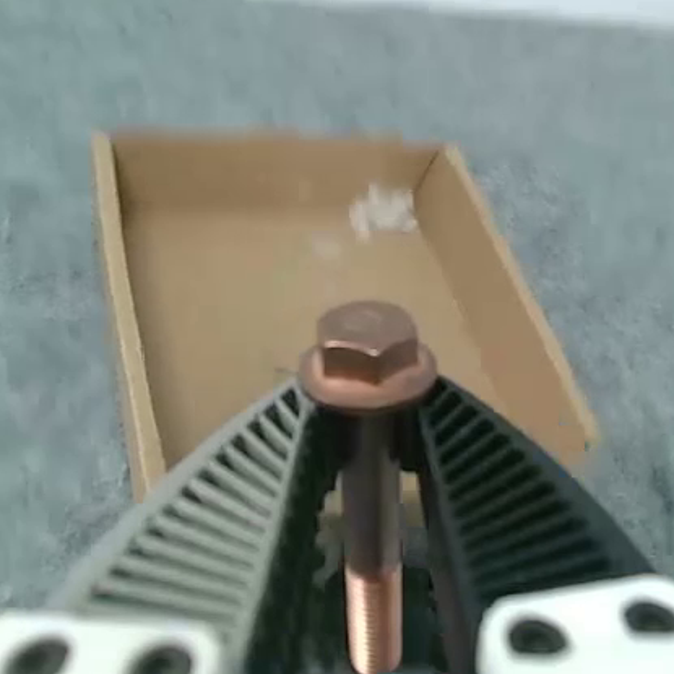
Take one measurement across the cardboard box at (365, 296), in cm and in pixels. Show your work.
Actual size ≈ 15.6 cm
Endpoints: (113, 316), (526, 284)
Size in the image = √((526 − 113)² + (316 − 284)²) = 414 px
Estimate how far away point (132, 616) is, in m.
0.076
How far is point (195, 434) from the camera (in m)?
0.253
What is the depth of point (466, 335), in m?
0.322
